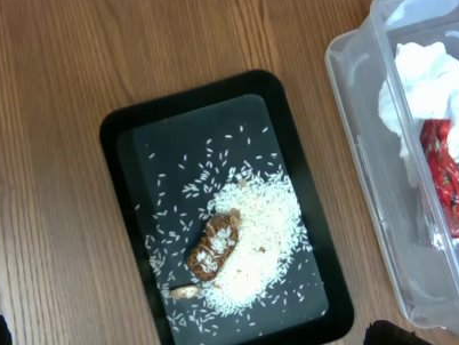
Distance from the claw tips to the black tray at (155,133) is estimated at 32.1 cm.
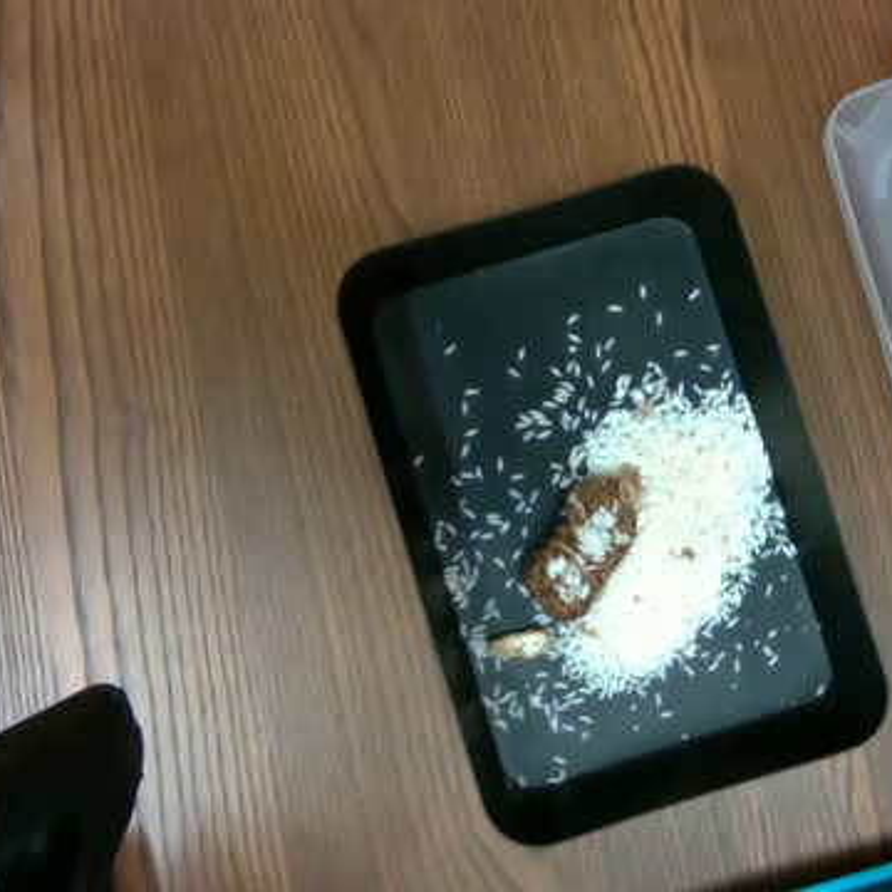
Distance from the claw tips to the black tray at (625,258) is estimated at 33.5 cm.
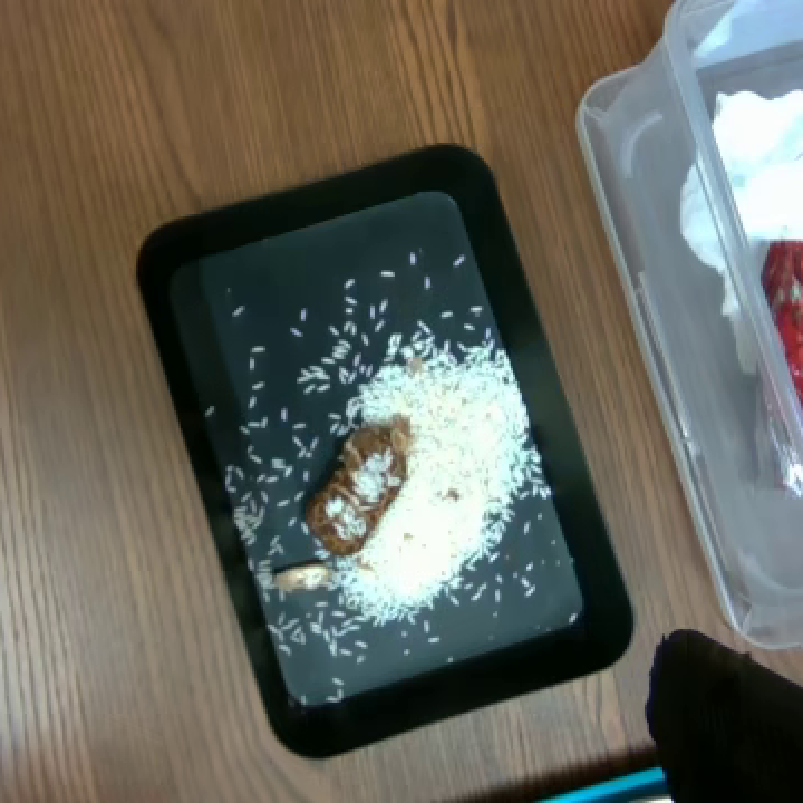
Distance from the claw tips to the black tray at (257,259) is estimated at 32.3 cm.
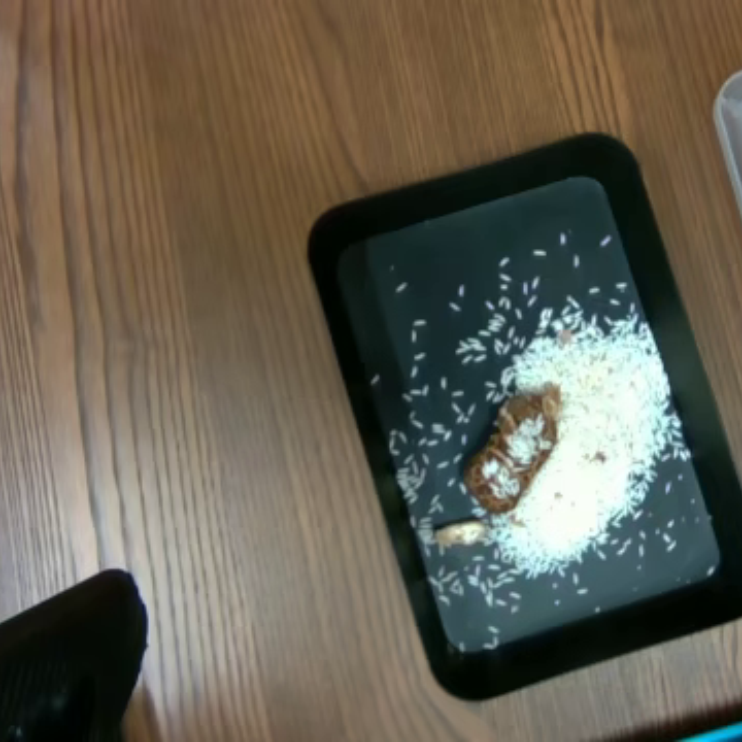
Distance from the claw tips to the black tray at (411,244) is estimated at 32.2 cm.
